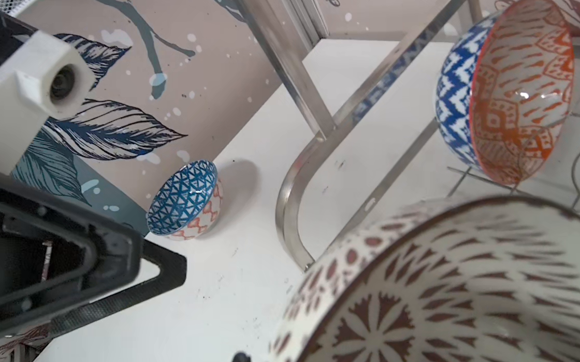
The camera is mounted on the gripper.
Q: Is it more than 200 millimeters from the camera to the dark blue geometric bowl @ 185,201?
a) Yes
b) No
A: a
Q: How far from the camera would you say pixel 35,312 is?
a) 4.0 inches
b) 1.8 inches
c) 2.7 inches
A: a
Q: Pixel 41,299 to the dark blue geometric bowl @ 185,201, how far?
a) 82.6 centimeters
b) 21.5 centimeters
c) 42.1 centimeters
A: c
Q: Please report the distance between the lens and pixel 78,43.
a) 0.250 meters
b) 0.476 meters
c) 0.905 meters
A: b
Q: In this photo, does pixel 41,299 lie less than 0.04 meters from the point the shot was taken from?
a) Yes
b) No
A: b
